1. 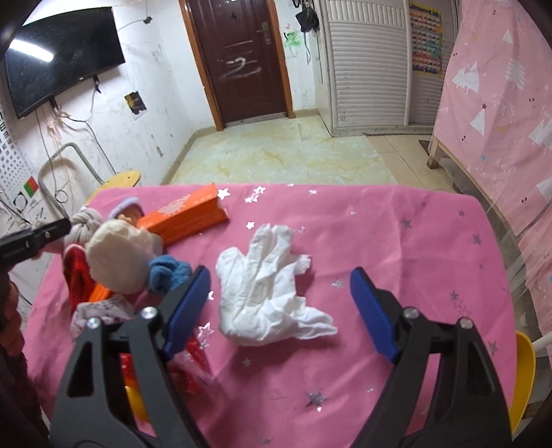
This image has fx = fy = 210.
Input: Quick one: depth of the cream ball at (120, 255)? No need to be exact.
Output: 116 millimetres
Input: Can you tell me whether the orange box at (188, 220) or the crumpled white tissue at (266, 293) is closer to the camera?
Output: The crumpled white tissue
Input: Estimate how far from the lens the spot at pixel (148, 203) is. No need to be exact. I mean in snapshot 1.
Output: 234 millimetres
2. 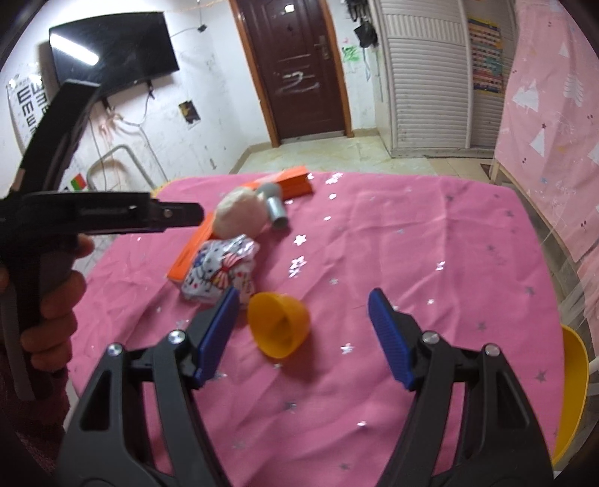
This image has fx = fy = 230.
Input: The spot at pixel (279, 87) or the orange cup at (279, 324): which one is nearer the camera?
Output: The orange cup at (279, 324)
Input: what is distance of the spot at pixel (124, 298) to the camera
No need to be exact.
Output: 203 millimetres
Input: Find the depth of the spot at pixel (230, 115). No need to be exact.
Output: 2072 millimetres
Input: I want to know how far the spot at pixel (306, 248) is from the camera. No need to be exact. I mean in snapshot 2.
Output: 205 millimetres
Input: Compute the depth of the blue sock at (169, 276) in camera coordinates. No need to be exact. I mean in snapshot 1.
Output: 125 millimetres
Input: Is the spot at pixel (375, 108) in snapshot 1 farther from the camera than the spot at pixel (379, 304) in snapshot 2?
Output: Yes
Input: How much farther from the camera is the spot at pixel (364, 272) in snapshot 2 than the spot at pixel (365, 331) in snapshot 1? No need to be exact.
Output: 64 millimetres
